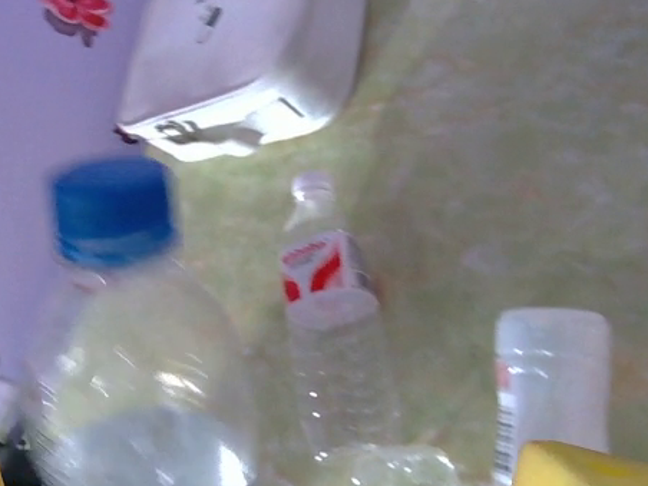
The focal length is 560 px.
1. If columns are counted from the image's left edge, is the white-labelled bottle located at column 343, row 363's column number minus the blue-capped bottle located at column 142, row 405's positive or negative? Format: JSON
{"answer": "positive"}
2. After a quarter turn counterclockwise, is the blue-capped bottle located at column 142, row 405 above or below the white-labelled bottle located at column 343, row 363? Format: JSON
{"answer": "below"}
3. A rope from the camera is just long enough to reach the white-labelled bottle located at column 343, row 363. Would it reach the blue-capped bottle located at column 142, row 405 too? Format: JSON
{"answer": "yes"}
